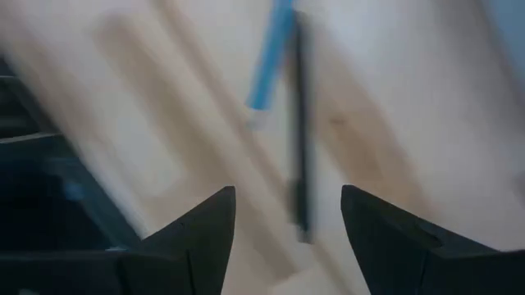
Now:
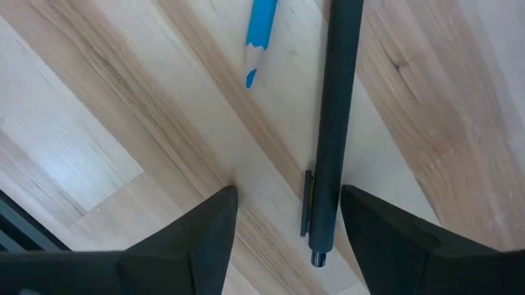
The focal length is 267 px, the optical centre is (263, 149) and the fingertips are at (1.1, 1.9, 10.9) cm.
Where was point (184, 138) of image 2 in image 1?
[214, 157]
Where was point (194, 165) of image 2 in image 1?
[218, 173]
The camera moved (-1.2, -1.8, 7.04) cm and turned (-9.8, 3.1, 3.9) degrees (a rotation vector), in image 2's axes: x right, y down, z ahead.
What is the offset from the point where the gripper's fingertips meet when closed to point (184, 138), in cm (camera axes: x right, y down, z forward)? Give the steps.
Match in image 1: (214, 157)
Lens distortion: small
With the camera's turn undone = (214, 157) rotated by (9.8, -3.1, -3.9) degrees = (197, 115)
Shift in y = 115 - 138 = -23 px
Pixels from centre = 115 - 149 = -34 px
Depth = (focal length * move down - pixels from centre * move ahead) / shift = (267 * (-1.8) - (-34) * 7.04) / (-23) = (-480.6 - (-239.36)) / (-23) = -241.24 / (-23) = 10.5 cm
Right of the camera = (x - centre x) * depth / focal length = (184 - 263) * 10.5 / 267 = -3.1 cm
Down from the camera = (y - centre y) * depth / focal length = (138 - 149) * 10.5 / 267 = -0.4 cm
From the fingertips = (right, down, depth) - fingertips = (-3.1, -0.4, 10.5) - (1.1, 1.9, 10.9) = (-4.2, -2.3, -0.4) cm
Would the fingertips close on that exact spot? no
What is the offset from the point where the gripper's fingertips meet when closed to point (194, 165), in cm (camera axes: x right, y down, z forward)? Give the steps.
Match in image 1: (218, 173)
Lens distortion: small
With the camera's turn undone = (218, 173) rotated by (9.8, -3.1, -3.9) degrees = (203, 131)
Shift in y = 131 - 165 = -34 px
Pixels from centre = 131 - 149 = -18 px
Depth = (focal length * move down - pixels from centre * move ahead) / shift = (267 * (-1.8) - (-18) * 7.04) / (-34) = (-480.6 - (-126.72)) / (-34) = -353.88 / (-34) = 10.4 cm
Right of the camera = (x - centre x) * depth / focal length = (194 - 263) * 10.4 / 267 = -2.7 cm
Down from the camera = (y - centre y) * depth / focal length = (165 - 149) * 10.4 / 267 = 0.6 cm
From the fingertips = (right, down, depth) - fingertips = (-2.7, 0.6, 10.4) - (1.1, 1.9, 10.9) = (-3.8, -1.3, -0.5) cm
Would the fingertips close on that exact spot? maybe
